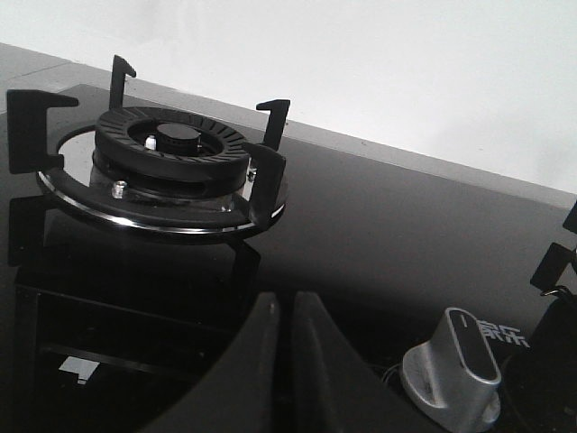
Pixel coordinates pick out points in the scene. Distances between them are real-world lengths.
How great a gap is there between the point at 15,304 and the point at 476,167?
1.854 ft

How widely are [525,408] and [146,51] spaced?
0.530 m

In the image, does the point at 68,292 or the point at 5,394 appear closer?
the point at 5,394

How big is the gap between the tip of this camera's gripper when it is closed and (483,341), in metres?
0.102

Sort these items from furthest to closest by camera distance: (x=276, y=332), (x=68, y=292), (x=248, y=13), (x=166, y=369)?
(x=248, y=13), (x=68, y=292), (x=166, y=369), (x=276, y=332)

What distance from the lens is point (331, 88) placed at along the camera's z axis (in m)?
0.566

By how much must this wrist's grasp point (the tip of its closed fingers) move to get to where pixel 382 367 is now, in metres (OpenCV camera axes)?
(0.043, 0.044, 0.088)

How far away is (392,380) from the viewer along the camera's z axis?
7.67 inches

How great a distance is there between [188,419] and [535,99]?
616 millimetres

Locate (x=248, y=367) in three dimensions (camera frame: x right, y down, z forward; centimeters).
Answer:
(-0.7, 3.0, 8.0)

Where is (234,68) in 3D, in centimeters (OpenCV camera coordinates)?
(-6.8, -16.3, 55.9)

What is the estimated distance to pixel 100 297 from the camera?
202mm

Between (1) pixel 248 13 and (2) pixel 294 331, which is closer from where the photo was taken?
(2) pixel 294 331

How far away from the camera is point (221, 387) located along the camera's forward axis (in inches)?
2.89

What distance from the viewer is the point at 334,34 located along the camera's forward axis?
1.768 feet

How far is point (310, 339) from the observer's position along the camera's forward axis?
91 mm

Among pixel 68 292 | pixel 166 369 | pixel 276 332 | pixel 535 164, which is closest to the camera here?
pixel 276 332

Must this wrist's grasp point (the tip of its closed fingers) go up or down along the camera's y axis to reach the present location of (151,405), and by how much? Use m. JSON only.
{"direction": "down", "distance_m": 0.041}

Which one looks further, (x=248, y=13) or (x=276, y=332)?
(x=248, y=13)

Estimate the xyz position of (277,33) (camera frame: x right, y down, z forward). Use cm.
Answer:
(-1.4, -19.9, 54.0)

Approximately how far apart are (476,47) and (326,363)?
55.1 cm

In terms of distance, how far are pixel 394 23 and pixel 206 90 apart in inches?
9.62

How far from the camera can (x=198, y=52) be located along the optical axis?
0.553m

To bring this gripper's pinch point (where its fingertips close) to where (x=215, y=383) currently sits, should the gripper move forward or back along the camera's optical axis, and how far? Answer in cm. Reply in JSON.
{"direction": "back", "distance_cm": 4.2}

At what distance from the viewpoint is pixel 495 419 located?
0.580 ft

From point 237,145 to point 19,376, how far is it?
21.1cm

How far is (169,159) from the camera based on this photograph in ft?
0.899
